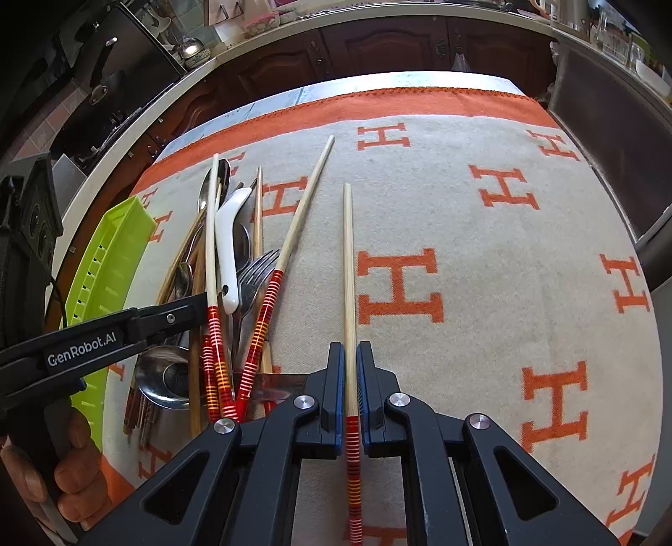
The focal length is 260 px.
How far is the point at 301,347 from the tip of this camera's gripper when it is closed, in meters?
0.03

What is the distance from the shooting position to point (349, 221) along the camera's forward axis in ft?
0.53

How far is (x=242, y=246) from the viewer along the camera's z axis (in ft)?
0.53

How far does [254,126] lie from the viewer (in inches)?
10.86

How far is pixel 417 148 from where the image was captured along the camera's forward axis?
18.6 cm

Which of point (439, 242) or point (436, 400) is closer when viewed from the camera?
point (436, 400)

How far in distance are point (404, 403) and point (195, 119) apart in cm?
81.1

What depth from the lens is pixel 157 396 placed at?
11.2cm

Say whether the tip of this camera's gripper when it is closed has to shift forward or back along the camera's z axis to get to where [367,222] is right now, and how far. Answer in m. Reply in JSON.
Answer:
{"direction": "forward", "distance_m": 0.034}

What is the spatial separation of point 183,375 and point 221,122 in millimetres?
419

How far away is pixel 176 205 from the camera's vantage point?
24.2 cm

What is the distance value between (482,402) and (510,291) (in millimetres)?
62

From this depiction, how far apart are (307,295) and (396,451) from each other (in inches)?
4.07

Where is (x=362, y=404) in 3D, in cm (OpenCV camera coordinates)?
(0.5, 3.9, 8.1)

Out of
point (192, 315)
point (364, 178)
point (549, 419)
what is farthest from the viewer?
point (364, 178)

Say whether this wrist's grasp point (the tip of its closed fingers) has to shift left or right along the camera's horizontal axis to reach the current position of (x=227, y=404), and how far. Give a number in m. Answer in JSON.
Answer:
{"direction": "left", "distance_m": 0.062}

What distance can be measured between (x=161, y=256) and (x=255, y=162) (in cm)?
13.5

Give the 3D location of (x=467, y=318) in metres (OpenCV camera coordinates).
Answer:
(0.063, 0.015, 0.124)

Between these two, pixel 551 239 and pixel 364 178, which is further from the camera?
pixel 364 178

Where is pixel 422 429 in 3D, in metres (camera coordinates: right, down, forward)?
(0.022, 0.041, 0.065)

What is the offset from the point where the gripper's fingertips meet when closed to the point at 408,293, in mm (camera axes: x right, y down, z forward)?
(32, -34, 8)

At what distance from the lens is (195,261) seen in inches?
6.79

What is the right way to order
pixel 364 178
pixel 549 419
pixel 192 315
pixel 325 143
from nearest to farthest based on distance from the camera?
pixel 549 419
pixel 192 315
pixel 364 178
pixel 325 143

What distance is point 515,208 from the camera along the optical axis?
0.470ft

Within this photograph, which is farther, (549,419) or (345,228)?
(345,228)

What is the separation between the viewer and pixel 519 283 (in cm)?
12.4

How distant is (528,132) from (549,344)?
209 millimetres
